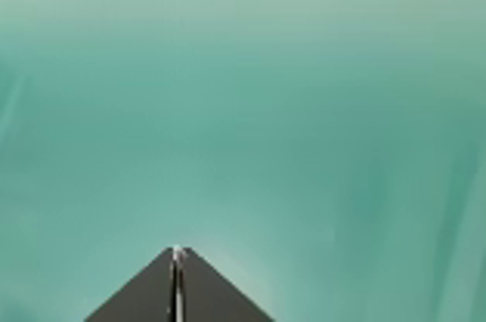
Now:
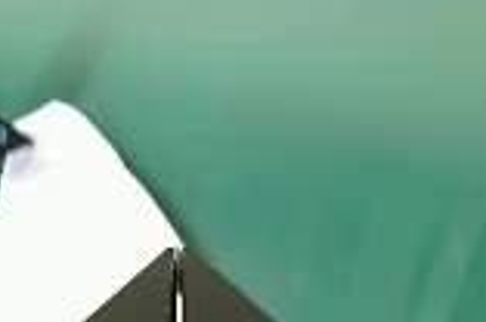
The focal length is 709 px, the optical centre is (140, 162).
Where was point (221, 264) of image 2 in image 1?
[204, 215]
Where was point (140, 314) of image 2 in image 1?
on the gripper
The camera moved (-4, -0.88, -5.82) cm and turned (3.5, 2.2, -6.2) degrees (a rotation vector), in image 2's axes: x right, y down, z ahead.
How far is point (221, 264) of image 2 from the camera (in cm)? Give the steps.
In image 1: (204, 215)
Lens distortion: small
With the camera's turn undone = (204, 215) rotated by (-3.5, -2.2, 6.2) degrees = (169, 264)
Parallax in x = 169 - 221 = -52 px
Pixels from centre = 169 - 140 = 29 px
Depth = (focal length * move right - pixels from centre * move ahead) / parallax = (709 * (-4) - 29 * (-5.82)) / (-52) = (-2836 - (-168.78)) / (-52) = -2667.22 / (-52) = 51.3 cm
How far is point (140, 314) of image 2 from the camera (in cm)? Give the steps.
In image 1: it moves with the camera, so can't triangulate
Depth by eye ≈ 12.7 cm
